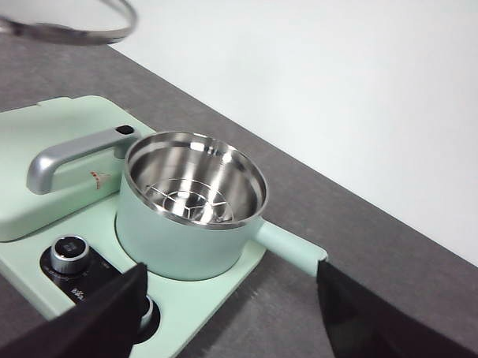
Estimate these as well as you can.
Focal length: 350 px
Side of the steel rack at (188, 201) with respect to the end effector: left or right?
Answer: For the steel rack at (188, 201), it's left.
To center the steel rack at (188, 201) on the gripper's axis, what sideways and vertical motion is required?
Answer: It's 2.0 in to the left and 3.7 in down.
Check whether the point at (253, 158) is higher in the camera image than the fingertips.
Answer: Yes.
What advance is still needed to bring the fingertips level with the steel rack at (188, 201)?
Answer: 11.0 in.
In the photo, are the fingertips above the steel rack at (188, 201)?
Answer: No.
